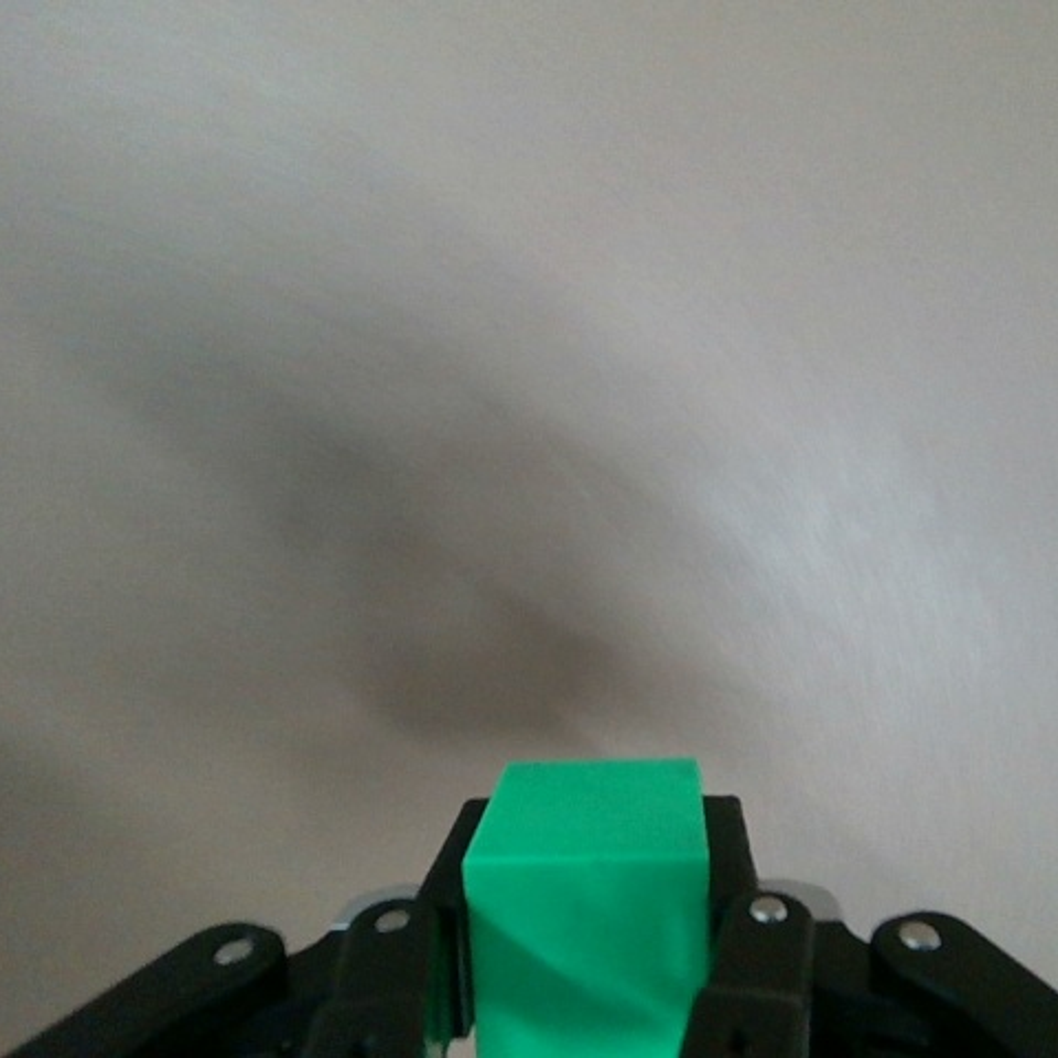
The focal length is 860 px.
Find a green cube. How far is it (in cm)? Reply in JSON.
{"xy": [587, 871], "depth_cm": 11.7}
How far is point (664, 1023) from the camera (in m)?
0.12
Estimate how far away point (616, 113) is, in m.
0.21
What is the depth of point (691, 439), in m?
0.21
